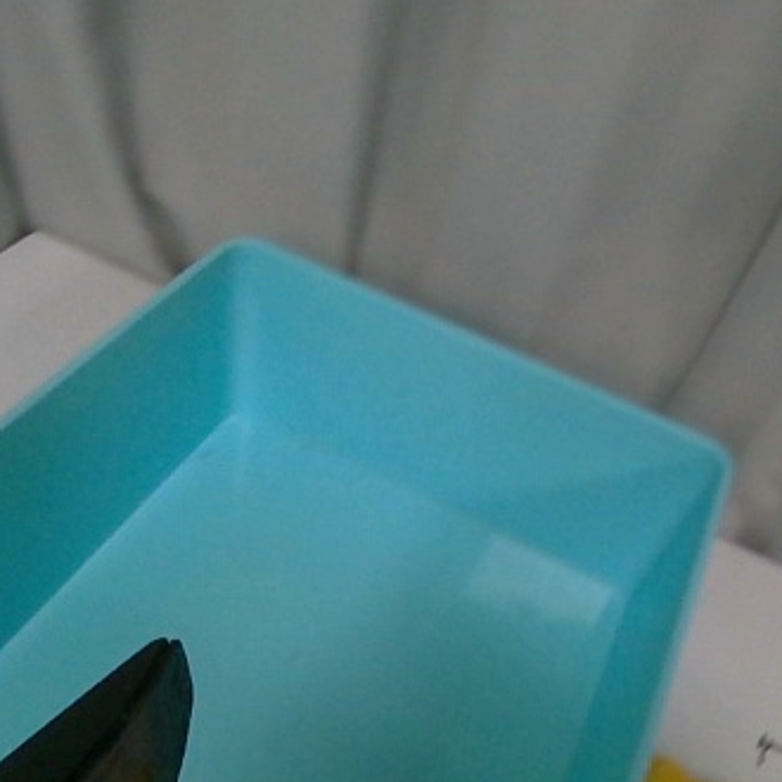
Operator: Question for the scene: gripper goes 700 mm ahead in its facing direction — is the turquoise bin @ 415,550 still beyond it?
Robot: no
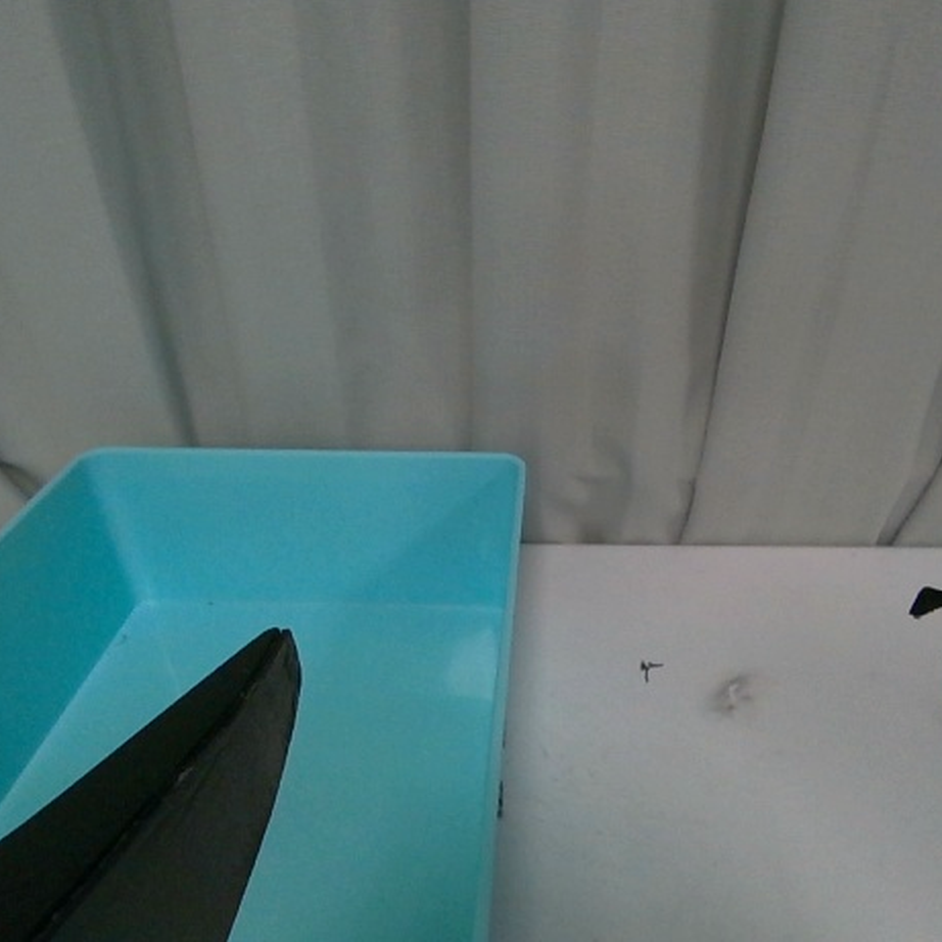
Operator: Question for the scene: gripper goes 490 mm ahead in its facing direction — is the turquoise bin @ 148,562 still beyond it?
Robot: no
